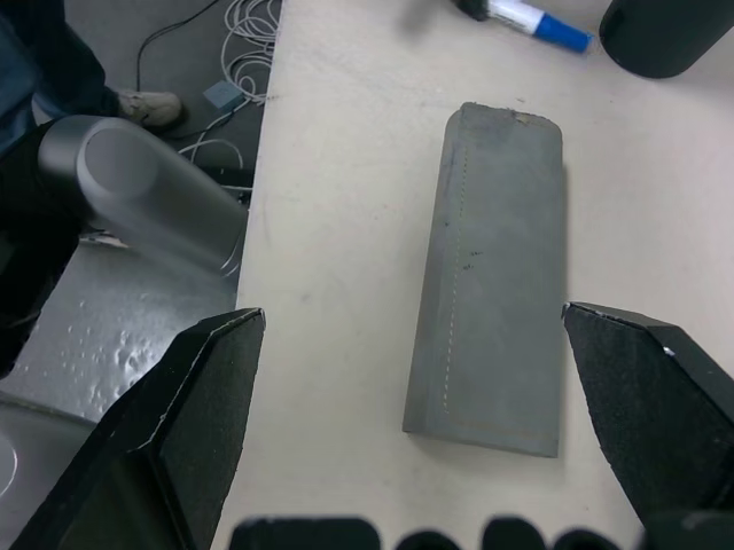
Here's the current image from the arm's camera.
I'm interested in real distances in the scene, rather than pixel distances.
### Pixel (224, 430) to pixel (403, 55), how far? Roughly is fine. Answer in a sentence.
The Euclidean distance from pixel (224, 430) to pixel (403, 55) measures 245mm.

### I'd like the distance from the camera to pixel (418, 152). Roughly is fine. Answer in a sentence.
The depth at pixel (418, 152) is 241mm.

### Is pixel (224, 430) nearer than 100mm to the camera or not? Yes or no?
yes

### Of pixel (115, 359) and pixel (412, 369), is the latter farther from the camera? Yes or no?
no

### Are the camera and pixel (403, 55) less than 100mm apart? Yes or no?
no

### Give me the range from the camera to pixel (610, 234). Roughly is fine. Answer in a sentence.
The camera's distance to pixel (610, 234) comes out to 231mm.

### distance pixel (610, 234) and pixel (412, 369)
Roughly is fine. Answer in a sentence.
The distance of pixel (610, 234) from pixel (412, 369) is about 127mm.

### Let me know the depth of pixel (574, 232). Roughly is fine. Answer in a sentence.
Pixel (574, 232) has a depth from the camera of 232mm.

